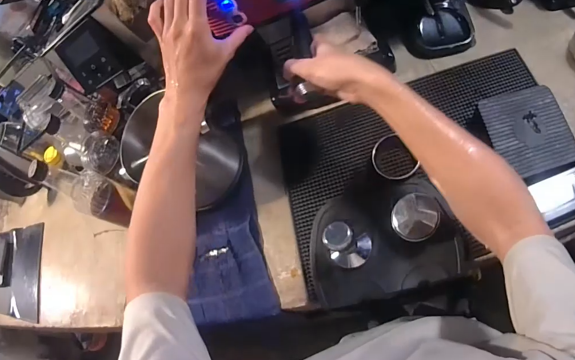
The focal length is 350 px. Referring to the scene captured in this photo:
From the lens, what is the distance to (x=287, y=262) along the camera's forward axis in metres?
0.518

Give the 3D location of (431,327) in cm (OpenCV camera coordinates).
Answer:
(17.4, 18.2, 37.9)

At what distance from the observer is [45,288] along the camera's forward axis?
2.461ft

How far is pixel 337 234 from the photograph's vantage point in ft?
1.351

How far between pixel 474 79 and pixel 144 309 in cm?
55.0

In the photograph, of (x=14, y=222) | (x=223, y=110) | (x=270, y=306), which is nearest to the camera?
(x=270, y=306)

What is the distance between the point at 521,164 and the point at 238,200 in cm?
44.2

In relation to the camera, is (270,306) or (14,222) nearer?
(270,306)

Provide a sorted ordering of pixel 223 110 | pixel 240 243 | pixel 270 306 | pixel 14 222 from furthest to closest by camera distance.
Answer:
pixel 14 222
pixel 223 110
pixel 240 243
pixel 270 306

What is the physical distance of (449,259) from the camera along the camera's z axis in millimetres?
415

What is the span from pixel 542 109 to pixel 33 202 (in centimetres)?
129.8

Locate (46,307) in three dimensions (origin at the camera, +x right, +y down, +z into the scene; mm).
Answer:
(-647, 342, 732)

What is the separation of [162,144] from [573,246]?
1343mm

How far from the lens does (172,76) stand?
385mm

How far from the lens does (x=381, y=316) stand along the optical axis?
1.212 metres

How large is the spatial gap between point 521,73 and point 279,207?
455mm

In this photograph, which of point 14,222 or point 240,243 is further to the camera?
point 14,222

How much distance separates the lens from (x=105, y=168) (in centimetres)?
56.7

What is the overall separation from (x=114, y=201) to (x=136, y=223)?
209mm

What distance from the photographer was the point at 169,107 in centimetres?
38.5

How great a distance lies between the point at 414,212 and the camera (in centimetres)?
42.4

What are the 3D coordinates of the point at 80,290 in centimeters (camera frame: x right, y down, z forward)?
(-48.3, 25.6, 68.6)

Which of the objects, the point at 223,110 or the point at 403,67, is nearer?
the point at 403,67
